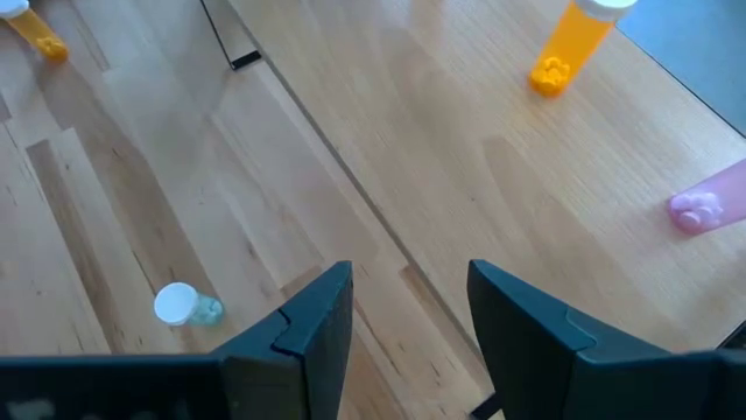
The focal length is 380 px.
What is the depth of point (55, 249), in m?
0.32
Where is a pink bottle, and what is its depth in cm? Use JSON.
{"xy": [708, 205], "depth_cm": 18.1}
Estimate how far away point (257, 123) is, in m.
0.38
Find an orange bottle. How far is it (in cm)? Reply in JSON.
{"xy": [589, 19], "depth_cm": 16.5}
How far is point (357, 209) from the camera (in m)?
0.35
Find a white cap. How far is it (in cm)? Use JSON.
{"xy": [177, 298], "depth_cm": 25.2}
